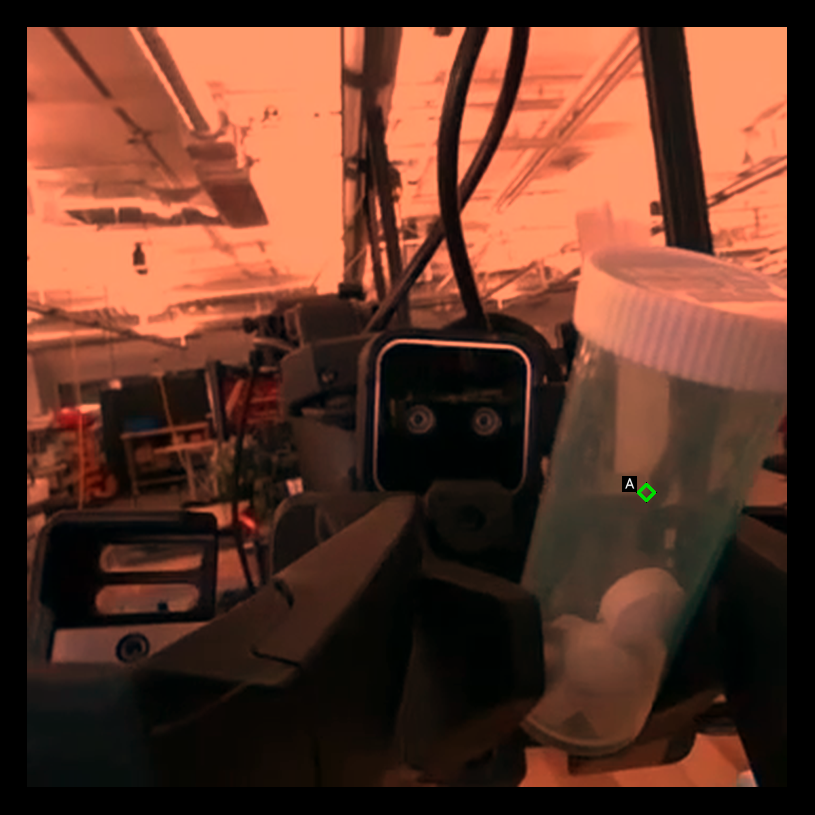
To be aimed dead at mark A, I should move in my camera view up.
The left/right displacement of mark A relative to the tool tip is six millimetres right.
